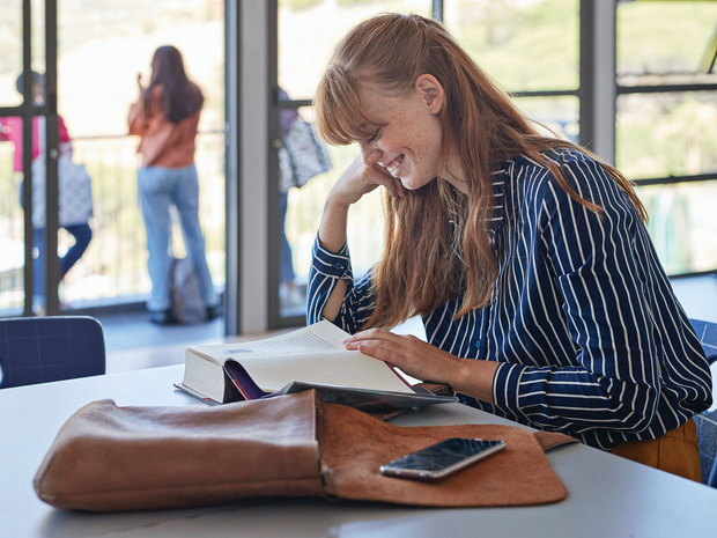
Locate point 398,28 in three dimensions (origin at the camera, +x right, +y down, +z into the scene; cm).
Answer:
(7, -42, 143)

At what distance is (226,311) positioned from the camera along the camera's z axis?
4.26 m

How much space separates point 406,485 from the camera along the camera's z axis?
886mm

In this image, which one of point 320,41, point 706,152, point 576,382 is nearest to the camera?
point 576,382

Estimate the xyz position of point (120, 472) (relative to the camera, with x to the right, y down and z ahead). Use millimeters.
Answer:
(-243, 208, 841)

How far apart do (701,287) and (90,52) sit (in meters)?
3.87

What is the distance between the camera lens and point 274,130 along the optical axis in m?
4.22

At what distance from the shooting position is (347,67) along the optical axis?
141cm

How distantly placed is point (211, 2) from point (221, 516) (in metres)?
3.97

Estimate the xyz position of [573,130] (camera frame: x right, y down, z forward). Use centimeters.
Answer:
(136, -88, 522)

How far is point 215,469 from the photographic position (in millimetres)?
843

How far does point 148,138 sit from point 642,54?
125 inches

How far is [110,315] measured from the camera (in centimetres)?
468

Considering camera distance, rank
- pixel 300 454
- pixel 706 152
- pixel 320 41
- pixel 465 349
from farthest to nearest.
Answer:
pixel 706 152 > pixel 320 41 > pixel 465 349 > pixel 300 454

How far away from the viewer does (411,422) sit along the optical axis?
1145 millimetres

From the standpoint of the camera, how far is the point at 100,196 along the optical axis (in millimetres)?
4699

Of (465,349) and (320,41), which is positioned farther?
(320,41)

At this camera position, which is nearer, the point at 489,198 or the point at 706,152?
the point at 489,198

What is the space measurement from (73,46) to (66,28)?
108 mm

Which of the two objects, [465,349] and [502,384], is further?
[465,349]

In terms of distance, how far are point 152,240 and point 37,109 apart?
3.36 ft

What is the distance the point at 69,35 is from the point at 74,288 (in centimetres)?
137

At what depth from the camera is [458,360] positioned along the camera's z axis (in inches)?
51.7
